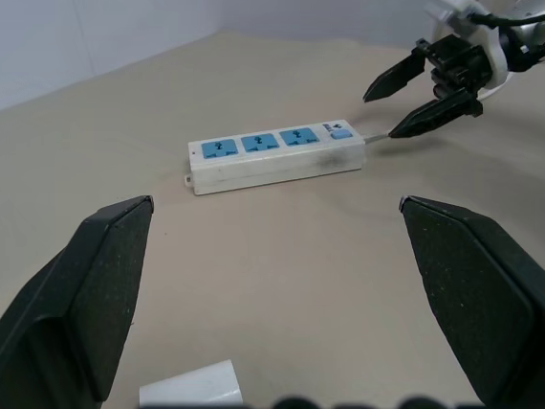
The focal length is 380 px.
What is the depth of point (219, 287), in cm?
26.6
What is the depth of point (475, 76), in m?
0.348
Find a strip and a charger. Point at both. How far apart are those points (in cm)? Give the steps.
Strip: at (273, 152), depth: about 36.7 cm
Charger: at (192, 394), depth: about 18.4 cm
Difference in the image plane: about 14.4 cm
Depth difference = 36.7 - 18.4 = 18.3 cm
Total distance = sqrt(difference in the image plane^2 + depth difference^2) = sqrt(14.4^2 + 18.3^2) = 23.3 cm
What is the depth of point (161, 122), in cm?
51.4
